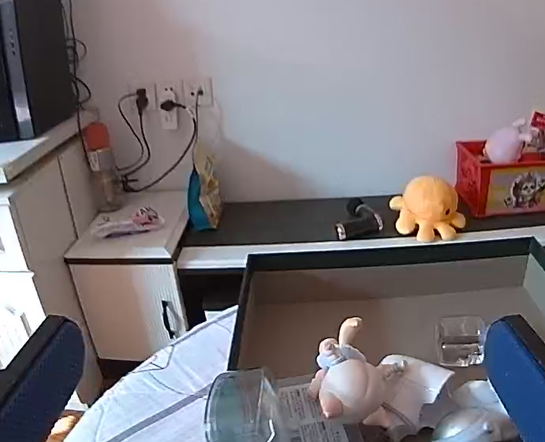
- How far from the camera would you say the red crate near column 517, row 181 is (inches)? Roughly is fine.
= 49
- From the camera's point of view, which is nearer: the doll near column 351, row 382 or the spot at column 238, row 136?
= doll near column 351, row 382
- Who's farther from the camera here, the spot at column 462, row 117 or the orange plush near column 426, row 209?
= spot at column 462, row 117
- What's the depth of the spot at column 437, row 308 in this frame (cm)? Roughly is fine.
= 44
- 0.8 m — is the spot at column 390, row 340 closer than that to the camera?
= Yes.
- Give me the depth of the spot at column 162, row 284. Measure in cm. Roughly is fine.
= 120
